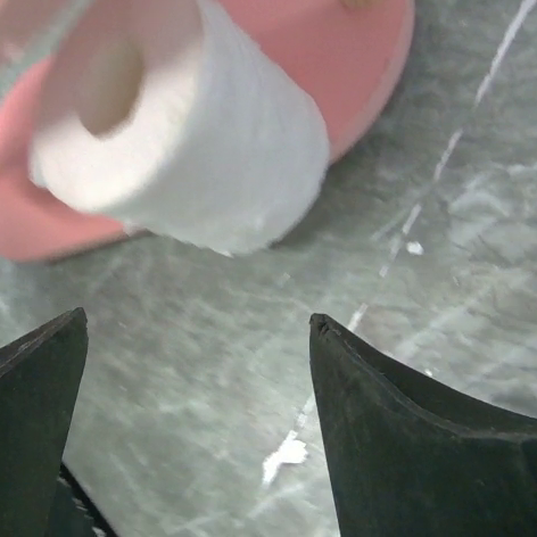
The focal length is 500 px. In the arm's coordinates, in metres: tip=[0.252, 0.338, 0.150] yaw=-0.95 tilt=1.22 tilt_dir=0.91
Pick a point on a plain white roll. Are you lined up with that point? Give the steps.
Plain white roll: pixel (179, 145)
Going straight down, the gripper lands at: (366, 348)
Error right in the picture ≈ -0.013 m
Error up in the picture ≈ 0.065 m
Picture right, in the arm's axes = (cos(yaw), sin(yaw)) = (cos(-0.95), sin(-0.95)) = (0.582, -0.813)
Picture up, in the arm's axes = (-sin(yaw), cos(yaw)) = (0.813, 0.582)
Move = error right × picture right + error up × picture up = -0.013 × (0.582, -0.813) + 0.065 × (0.813, 0.582) = (0.045, 0.048) m
Target = tip + move = (0.252, 0.338) + (0.045, 0.048) = (0.297, 0.386) m
Distance to move = √(0.045² + 0.048²) = 0.066 m
Lined up (within 0.02 m)? 0.066 ≥ 0.02, so no
